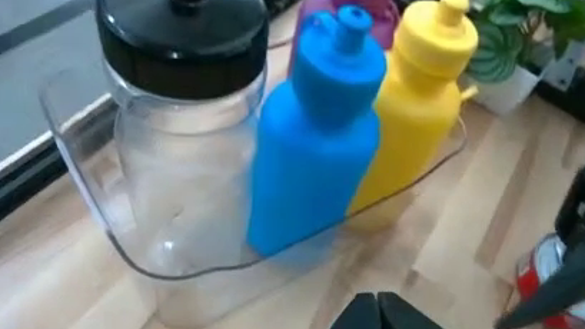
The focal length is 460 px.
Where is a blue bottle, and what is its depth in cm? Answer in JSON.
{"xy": [318, 139], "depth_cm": 25.5}
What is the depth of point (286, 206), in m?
0.297
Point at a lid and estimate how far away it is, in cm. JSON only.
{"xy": [183, 17], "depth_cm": 17.2}
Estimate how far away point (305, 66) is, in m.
0.228
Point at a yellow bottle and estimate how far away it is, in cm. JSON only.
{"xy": [435, 43], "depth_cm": 25.9}
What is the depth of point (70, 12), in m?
1.605
